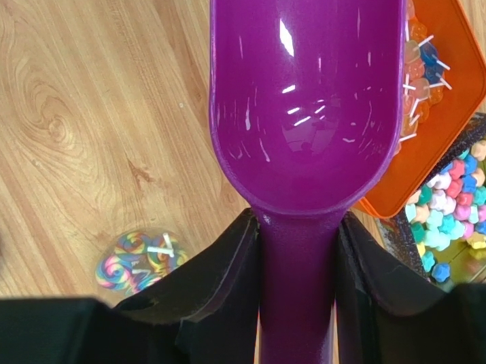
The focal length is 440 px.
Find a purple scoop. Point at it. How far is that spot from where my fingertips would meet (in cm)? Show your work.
Where the fingertips would meet: pixel (293, 218), depth ≈ 14.9 cm
Purple scoop: pixel (308, 78), depth ≈ 11.4 cm
Forward = object depth - fingertip depth = 11.4 - 14.9 = -3.5 cm
Right of the fingertips ≈ 0.4 cm
Down from the fingertips ≈ -4.0 cm
Distance = sqrt(forward^2 + right^2 + down^2) = sqrt((-3.5)^2 + 0.4^2 + (-4.0)^2) = 5.3 cm
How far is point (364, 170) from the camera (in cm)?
11.4
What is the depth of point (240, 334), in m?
0.10
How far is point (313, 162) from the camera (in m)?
0.12
